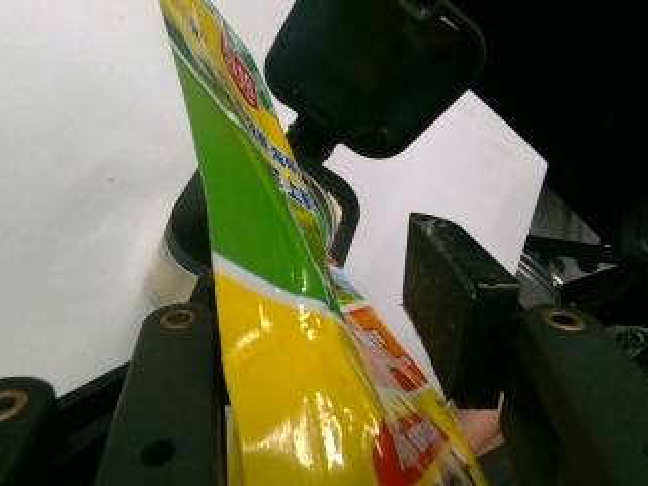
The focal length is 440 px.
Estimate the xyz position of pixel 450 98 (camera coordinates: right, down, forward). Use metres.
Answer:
(0.050, -0.057, 0.177)

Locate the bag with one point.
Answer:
(274, 304)

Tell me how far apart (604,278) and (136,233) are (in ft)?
4.748

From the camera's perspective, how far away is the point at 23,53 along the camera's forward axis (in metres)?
0.242

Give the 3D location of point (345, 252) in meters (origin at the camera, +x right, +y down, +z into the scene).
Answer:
(0.009, 0.004, 0.194)

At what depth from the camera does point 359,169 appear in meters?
0.333

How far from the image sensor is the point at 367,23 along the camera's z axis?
0.165 m

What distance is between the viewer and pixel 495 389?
8.6 cm

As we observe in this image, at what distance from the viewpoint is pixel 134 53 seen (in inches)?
10.93

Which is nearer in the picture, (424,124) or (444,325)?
(444,325)

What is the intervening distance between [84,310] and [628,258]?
0.383m

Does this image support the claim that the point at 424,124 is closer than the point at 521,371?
No

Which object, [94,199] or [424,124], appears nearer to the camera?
[424,124]

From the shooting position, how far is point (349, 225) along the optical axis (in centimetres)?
20.1

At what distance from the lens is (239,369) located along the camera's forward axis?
0.219 ft

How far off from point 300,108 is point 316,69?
0.80 inches

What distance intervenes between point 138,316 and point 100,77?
150 millimetres

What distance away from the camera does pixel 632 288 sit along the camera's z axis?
1.196 feet
